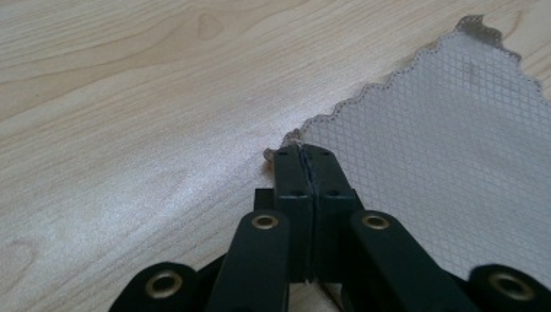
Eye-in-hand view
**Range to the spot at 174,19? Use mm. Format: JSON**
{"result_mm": 139}

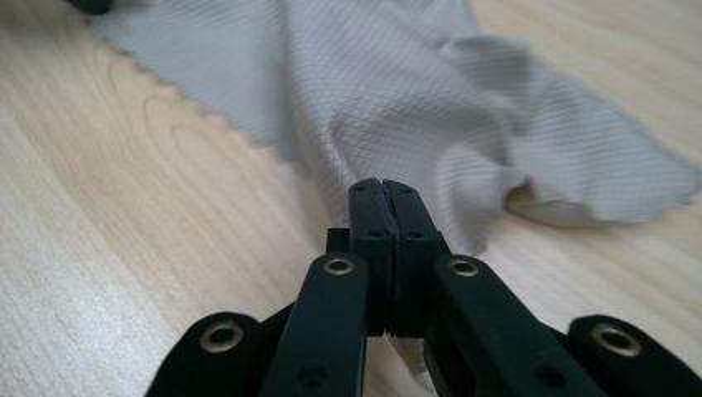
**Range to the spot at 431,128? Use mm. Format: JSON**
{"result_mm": 145}

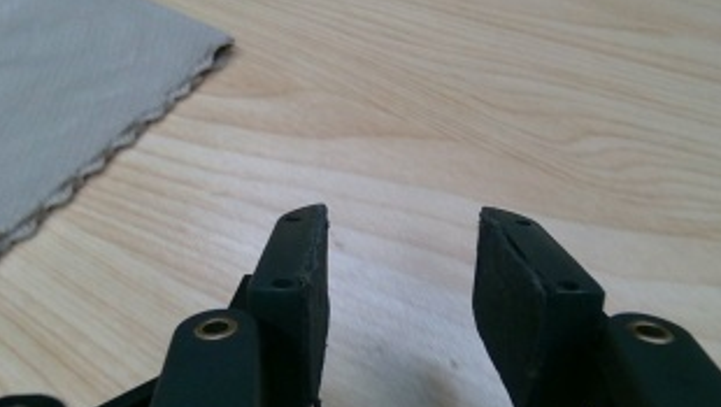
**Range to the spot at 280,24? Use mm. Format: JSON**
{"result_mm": 210}

